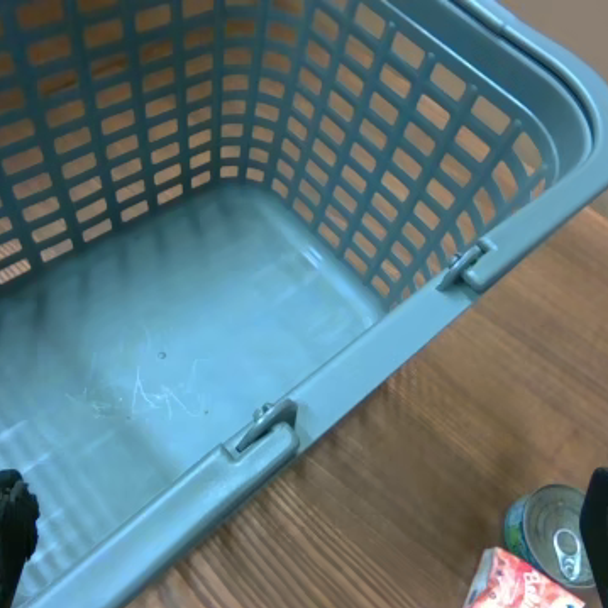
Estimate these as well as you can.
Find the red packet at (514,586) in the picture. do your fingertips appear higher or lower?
In the picture, the fingertips appear higher than the red packet at (514,586).
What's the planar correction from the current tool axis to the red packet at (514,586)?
It's 14.7 centimetres to the right and 27.9 centimetres down.
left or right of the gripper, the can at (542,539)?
Right, as far as I can tell.
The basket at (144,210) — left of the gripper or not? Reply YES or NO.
YES
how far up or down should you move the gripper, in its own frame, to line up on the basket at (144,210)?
The up/down offset of the basket at (144,210) from the tool axis, in the end effector's frame, is 6.3 centimetres down.
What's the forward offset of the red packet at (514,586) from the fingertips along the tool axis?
Around 19.1 centimetres to go.
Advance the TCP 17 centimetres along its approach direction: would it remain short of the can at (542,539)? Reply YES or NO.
YES
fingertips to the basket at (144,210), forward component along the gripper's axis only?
The basket at (144,210) is 39.3 centimetres ahead.
